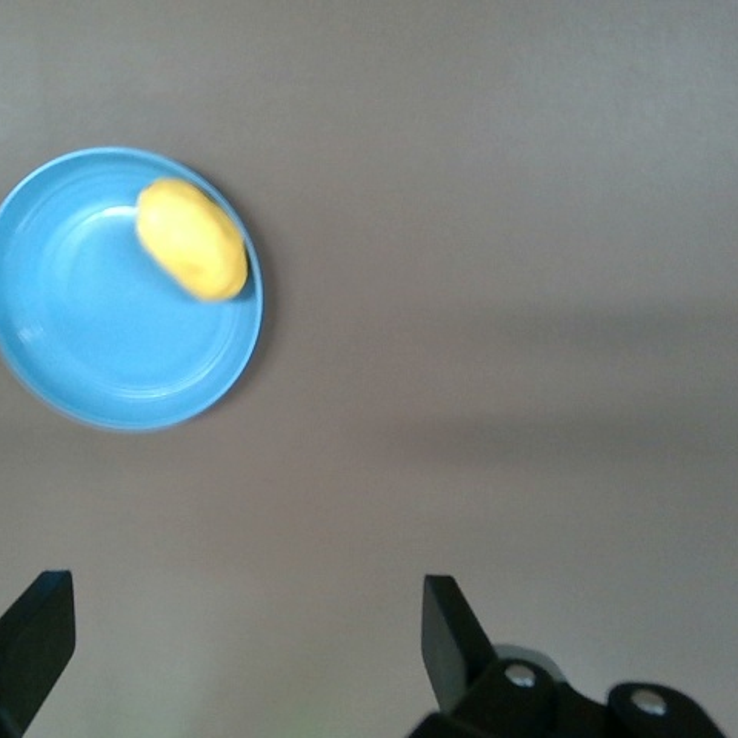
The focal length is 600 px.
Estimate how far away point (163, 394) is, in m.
0.452
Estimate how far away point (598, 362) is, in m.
0.435
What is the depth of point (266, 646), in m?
0.520
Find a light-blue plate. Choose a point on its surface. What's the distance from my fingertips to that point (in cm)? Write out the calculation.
Where the fingertips would meet: pixel (253, 588), depth ~ 16.4 cm
Light-blue plate: pixel (96, 329), depth ~ 44.7 cm
Forward = object depth - fingertip depth = 44.7 - 16.4 = 28.3 cm
Right of the fingertips ~ -13.7 cm
Down from the fingertips ~ -9.1 cm
Distance = sqrt(forward**2 + right**2 + down**2) = sqrt(28.3**2 + (-13.7)**2 + (-9.1)**2) = 32.7 cm
